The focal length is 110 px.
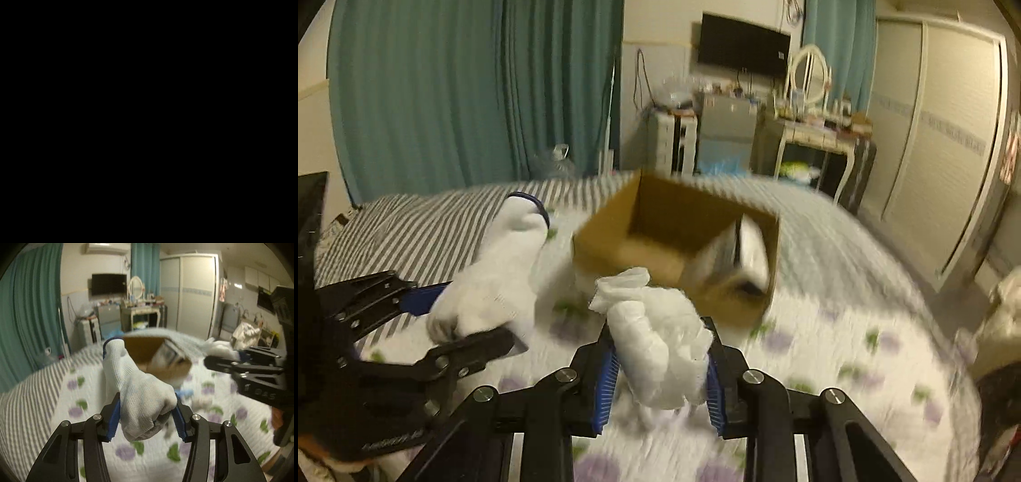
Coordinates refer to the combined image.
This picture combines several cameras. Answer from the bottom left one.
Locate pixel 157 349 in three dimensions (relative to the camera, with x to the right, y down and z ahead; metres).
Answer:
(0.046, -0.067, 0.457)

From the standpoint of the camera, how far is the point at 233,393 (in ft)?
0.98

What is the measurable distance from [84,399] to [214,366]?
33.6 cm

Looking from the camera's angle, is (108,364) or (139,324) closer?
(108,364)

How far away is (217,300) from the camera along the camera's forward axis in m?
1.56

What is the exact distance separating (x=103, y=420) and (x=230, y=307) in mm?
3560

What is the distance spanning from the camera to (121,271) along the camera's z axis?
5.450 ft

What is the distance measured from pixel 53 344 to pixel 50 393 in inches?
72.67

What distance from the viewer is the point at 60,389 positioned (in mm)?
307

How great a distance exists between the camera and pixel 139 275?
1.87m

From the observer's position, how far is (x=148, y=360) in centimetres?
47.0

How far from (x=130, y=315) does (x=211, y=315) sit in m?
1.59

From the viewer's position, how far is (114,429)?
7.5 cm

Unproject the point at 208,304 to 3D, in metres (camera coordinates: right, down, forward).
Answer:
(1.229, -1.226, 1.747)

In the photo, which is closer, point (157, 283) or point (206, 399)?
point (206, 399)

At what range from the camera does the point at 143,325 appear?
222.4cm

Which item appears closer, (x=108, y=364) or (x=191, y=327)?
(x=108, y=364)

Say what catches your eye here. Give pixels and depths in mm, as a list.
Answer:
- white knit glove (140, 390): 103 mm
